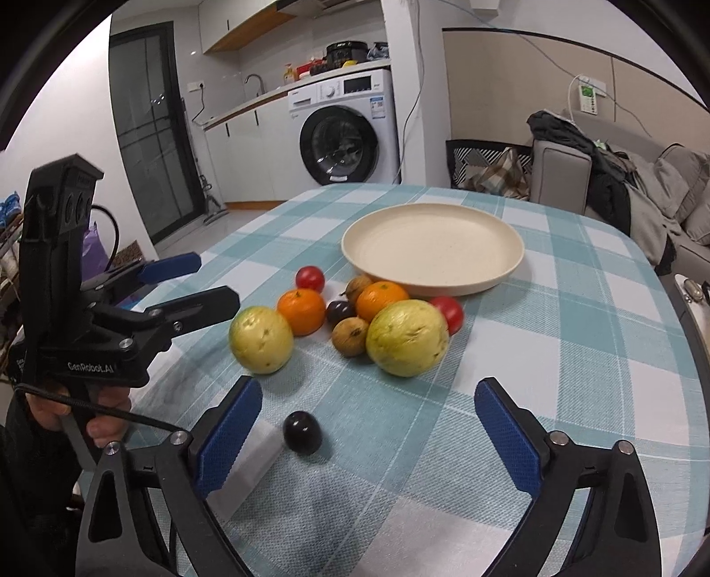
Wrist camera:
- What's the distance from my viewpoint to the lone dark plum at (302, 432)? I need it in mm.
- 134 millimeters or so.
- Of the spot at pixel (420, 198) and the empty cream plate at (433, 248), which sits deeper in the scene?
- I think the spot at pixel (420, 198).
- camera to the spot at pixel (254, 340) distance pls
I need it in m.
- The camera is 0.164 meters from the spot at pixel (254, 340).
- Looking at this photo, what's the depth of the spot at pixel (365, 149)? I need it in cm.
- That's 113.8 centimeters.
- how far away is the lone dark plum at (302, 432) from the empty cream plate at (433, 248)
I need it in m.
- It comes to 0.240 meters.
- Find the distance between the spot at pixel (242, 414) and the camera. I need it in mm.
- The spot at pixel (242, 414) sits about 91 millimeters away.
